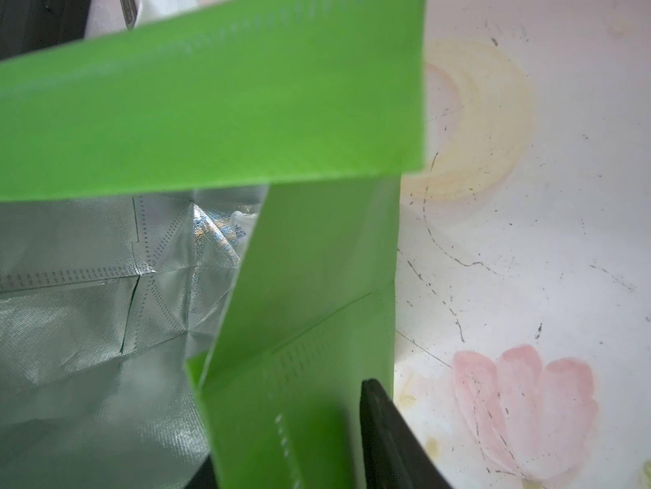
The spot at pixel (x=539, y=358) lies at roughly 24 centimeters from the camera.
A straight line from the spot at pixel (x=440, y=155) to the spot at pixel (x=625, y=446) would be 26 centimeters long.
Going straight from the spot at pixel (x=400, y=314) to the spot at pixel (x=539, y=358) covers 11 centimeters.
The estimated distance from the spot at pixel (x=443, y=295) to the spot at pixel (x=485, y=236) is 6 centimeters.
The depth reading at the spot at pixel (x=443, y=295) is 26 centimeters.
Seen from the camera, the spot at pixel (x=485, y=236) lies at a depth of 26 centimeters.
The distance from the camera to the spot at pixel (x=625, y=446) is 22 centimeters.
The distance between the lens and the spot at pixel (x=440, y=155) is 27 centimeters.
